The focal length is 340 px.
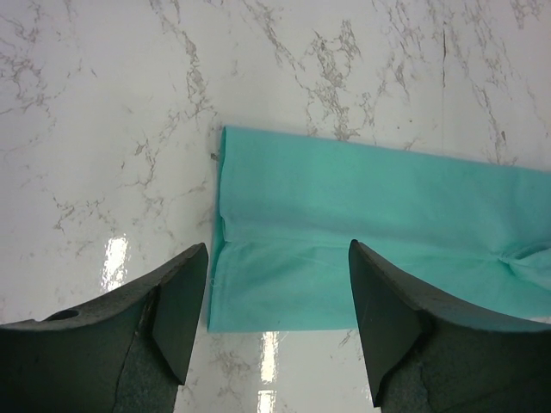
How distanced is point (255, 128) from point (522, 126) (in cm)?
41.4

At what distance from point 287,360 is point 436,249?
0.23 metres

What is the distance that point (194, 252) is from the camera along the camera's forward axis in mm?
130

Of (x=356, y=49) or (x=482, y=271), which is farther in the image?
(x=482, y=271)

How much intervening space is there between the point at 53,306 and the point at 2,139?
5.94 inches

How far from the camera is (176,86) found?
34.1 centimetres

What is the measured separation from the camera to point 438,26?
465 millimetres

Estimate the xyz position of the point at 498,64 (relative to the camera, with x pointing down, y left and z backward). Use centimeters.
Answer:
(-21.3, -32.6, -49.6)

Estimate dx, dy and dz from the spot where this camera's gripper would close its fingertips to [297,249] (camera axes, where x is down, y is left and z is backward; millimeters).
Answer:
(27, -20, -215)

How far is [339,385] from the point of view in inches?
14.38

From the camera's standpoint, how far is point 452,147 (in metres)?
0.45

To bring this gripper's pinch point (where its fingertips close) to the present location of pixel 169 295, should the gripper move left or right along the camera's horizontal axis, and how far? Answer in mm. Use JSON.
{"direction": "left", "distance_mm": 31}

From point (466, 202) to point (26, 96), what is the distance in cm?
50.7

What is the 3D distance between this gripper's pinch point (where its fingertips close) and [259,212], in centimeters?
20.7

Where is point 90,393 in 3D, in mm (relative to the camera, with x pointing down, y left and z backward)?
(35, 36, -63)

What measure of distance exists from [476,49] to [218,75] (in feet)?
1.26

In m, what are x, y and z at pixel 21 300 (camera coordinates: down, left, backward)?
(0.078, 0.218, -0.281)

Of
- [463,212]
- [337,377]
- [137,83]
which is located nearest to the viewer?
[137,83]

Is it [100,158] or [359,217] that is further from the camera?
[359,217]

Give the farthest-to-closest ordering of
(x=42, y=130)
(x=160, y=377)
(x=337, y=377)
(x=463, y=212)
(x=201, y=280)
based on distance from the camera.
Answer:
(x=463, y=212), (x=337, y=377), (x=42, y=130), (x=201, y=280), (x=160, y=377)

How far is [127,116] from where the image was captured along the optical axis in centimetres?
32.3

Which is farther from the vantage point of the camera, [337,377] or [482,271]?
[482,271]

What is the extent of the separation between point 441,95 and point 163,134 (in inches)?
14.32

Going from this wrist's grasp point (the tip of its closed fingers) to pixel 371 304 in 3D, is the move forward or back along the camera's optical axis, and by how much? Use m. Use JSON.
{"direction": "back", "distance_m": 0.035}

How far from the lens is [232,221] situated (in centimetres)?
33.5

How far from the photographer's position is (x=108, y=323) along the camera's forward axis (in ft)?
0.22

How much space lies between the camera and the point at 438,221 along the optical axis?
43.0 cm
